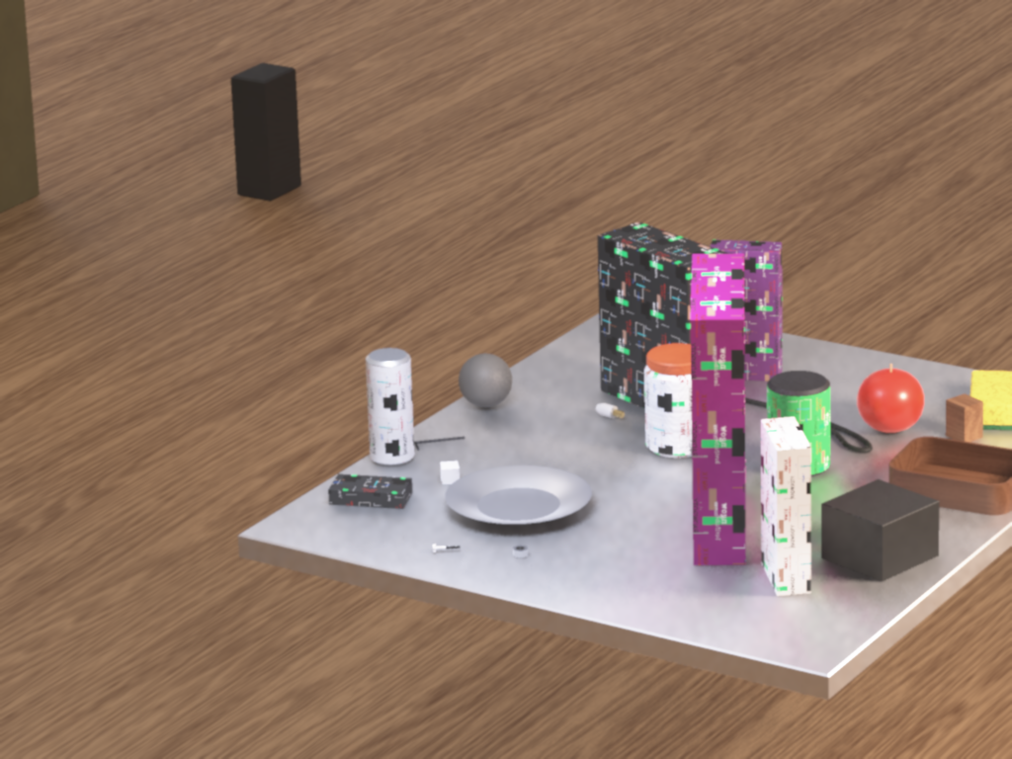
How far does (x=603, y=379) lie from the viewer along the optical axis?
4852mm

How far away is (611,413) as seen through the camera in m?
4.772

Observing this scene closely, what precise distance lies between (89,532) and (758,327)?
1784 mm

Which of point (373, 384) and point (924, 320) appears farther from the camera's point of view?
point (924, 320)

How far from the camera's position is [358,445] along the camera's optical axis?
6610mm

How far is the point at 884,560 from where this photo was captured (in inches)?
169.57

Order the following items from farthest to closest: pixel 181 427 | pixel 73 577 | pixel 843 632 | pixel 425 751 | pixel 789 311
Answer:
pixel 789 311 > pixel 181 427 > pixel 73 577 > pixel 425 751 > pixel 843 632

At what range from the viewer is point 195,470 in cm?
652.7

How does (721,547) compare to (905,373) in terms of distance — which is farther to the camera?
(905,373)

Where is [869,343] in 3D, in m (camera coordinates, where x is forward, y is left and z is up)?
(6.979, -0.649, 0.064)

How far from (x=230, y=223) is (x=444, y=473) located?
10.311ft

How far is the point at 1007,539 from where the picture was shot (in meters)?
4.450

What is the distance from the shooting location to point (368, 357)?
4629 mm

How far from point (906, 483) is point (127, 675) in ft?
5.535

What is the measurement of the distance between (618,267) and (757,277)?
0.600ft

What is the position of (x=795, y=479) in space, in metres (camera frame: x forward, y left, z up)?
(4.239, -0.314, -0.109)

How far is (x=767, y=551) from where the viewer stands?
170.35 inches
